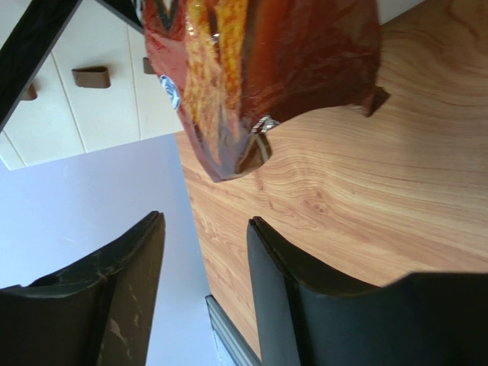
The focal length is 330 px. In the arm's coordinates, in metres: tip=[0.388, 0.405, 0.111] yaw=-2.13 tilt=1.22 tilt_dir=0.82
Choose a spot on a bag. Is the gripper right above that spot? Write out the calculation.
Bag: at (259, 61)
Spot straight below the gripper: (370, 173)
Gap right in the picture ≈ 0.010 m, after correcting for the viewing angle (in raw pixels, the point is left of the landing spot)
Gap up in the picture ≈ 0.073 m
Picture right, in the arm's axes = (cos(yaw), sin(yaw)) = (cos(-2.13), sin(-2.13)) = (-0.531, -0.848)
Picture up, in the arm's axes = (-sin(yaw), cos(yaw)) = (0.848, -0.531)
Move = gap right · picture right + gap up · picture up = 0.010 · (-0.531, -0.848) + 0.073 · (0.848, -0.531) = (0.057, -0.047) m
New position = tip + move = (0.388, 0.405) + (0.057, -0.047) = (0.445, 0.358) m
Length of the move = √(0.057² + (-0.047)²) = 0.074 m
Lined up (within 0.02 m)? 0.074 ≥ 0.02, so no
